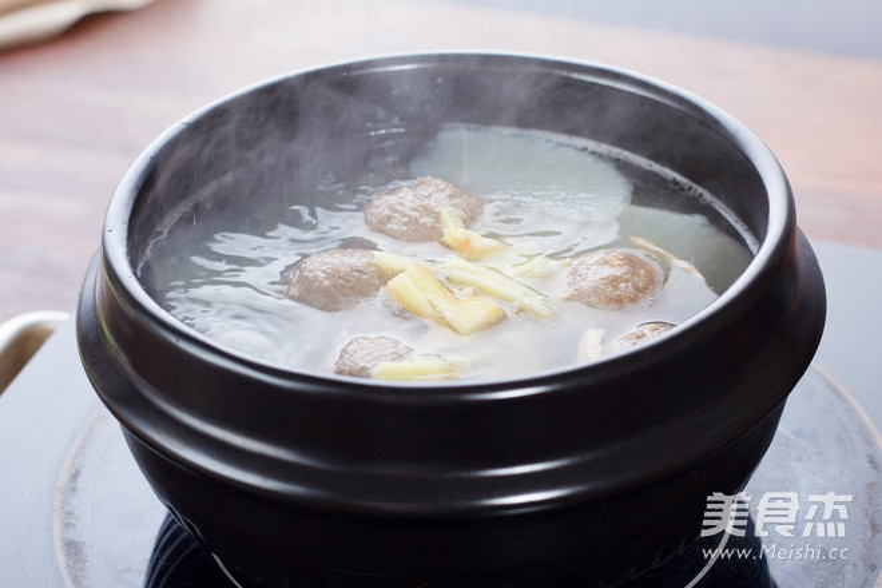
Operator: Give the true size of the brown meatball at (x=420, y=209) along its longest axis.
[A] 0.039 metres
[B] 0.136 metres
[C] 0.090 metres
[D] 0.060 metres
Robot: A
Operator: Range to the brown meatball at (x=420, y=209)?
[A] 2.210 metres
[B] 0.499 metres
[C] 1.050 metres
Robot: B
Operator: To pick up the yellow ginger strip at (x=441, y=301), how wide is it across? (Unit: m)
Robot: 0.010 metres
Operator: Between the yellow ginger strip at (x=441, y=301) and the brown meatball at (x=420, y=209), how far is it?
[A] 0.034 metres
[B] 0.060 metres
Robot: B
Operator: What's the range from the camera to the yellow ginger strip at (x=441, y=301)?
[A] 1.166 metres
[B] 0.722 metres
[C] 1.884 metres
[D] 0.447 metres
Robot: D
